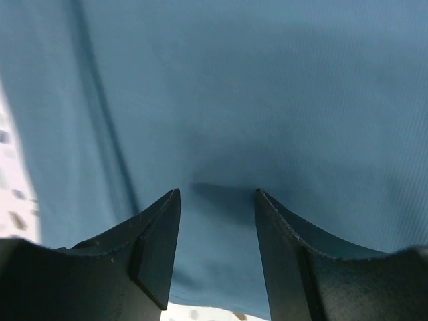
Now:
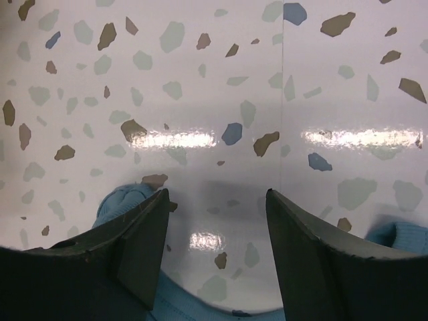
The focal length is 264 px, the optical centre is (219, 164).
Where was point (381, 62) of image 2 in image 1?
out of view
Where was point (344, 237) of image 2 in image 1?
on the gripper
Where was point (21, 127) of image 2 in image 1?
out of view
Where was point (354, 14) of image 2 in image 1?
out of view
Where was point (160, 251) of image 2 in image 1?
on the gripper
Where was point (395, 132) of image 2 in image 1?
out of view
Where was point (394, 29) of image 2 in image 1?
out of view
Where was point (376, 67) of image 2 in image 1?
out of view
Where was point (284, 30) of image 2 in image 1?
out of view
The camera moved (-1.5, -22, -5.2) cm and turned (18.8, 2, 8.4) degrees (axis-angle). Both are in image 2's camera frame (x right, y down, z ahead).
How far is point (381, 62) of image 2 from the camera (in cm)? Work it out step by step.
In image 1: out of view, so can't triangulate
Depth ≈ 14.9 cm
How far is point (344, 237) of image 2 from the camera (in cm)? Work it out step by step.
In image 1: it moves with the camera, so can't triangulate
Depth ≈ 8.1 cm
